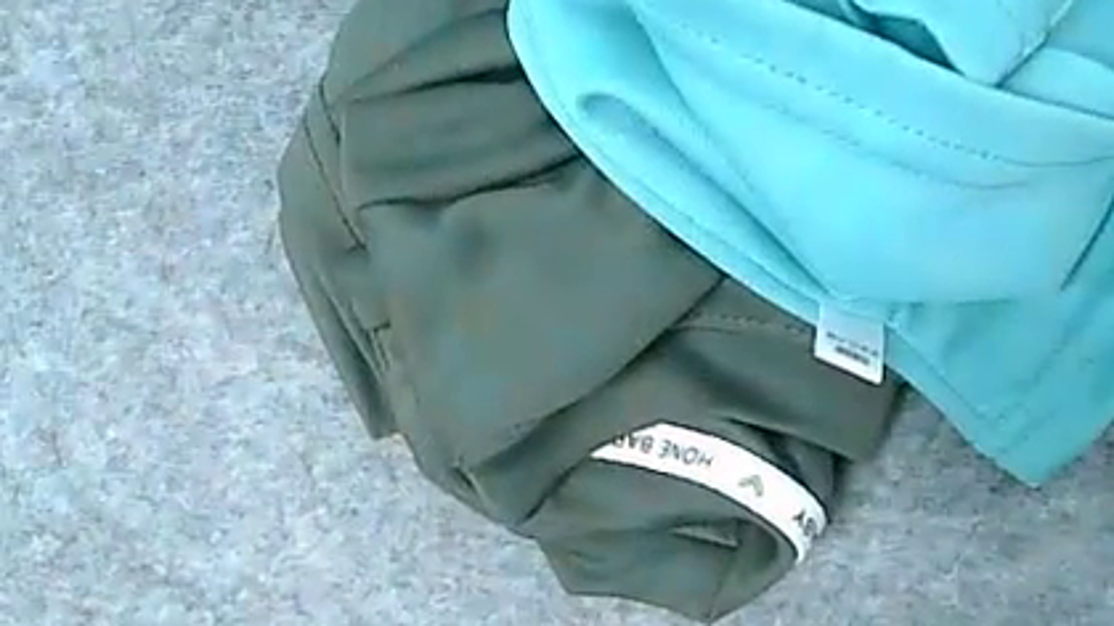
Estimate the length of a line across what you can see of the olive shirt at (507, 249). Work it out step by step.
Real span: about 14.4 cm
Endpoints: (337, 38), (774, 579)
Apparent span = sqrt((774 - 337)^2 + (579 - 38)^2) = 695 px
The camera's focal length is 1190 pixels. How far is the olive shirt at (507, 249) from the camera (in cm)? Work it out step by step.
Distance from the camera = focal length * real span / apparent span = 1190 * 14.4 / 695 = 24.7 cm
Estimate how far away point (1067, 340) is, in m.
0.248
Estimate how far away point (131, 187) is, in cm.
27.4
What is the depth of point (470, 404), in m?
0.234
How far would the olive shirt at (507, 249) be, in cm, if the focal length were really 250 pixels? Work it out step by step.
Distance from the camera = focal length * real span / apparent span = 250 * 14.4 / 695 = 5.2 cm
